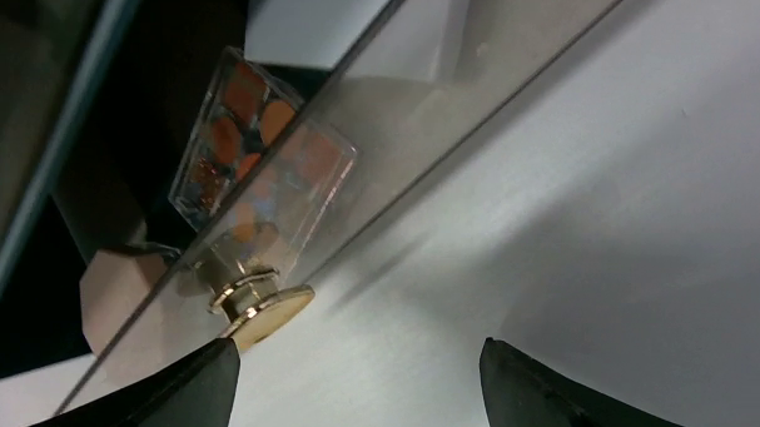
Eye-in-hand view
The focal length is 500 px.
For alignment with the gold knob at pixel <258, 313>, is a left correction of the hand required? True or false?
True.
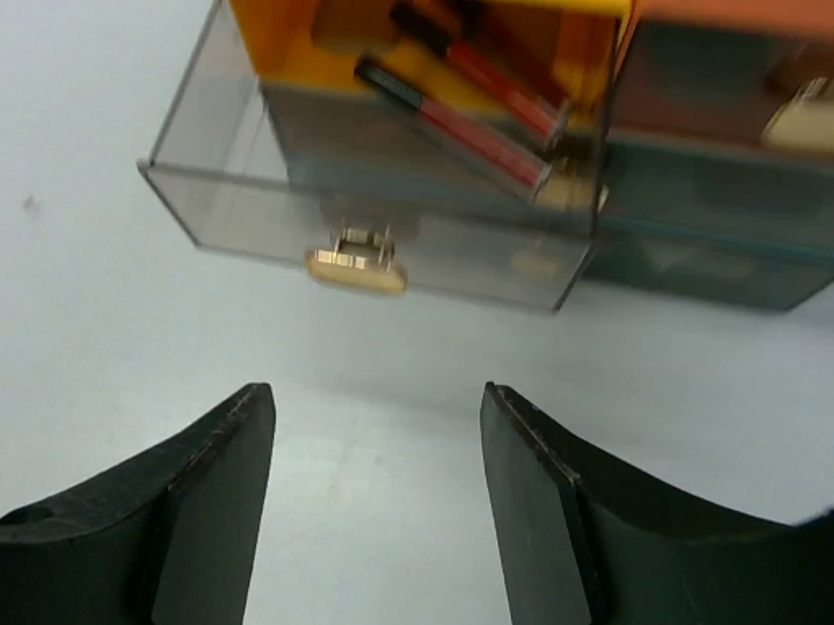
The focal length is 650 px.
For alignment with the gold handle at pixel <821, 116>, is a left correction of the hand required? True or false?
False.
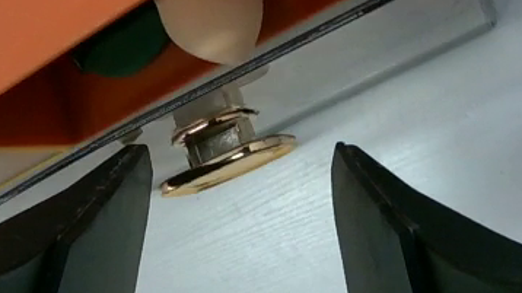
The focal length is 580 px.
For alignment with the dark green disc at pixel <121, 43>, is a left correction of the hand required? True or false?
True.
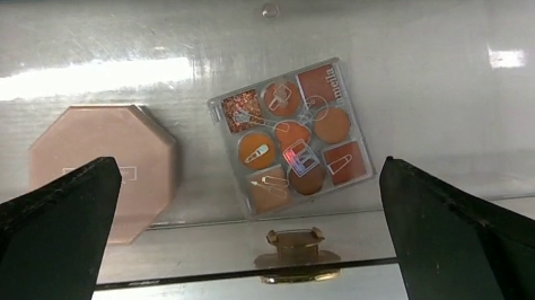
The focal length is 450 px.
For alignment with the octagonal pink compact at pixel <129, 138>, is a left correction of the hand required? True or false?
True.
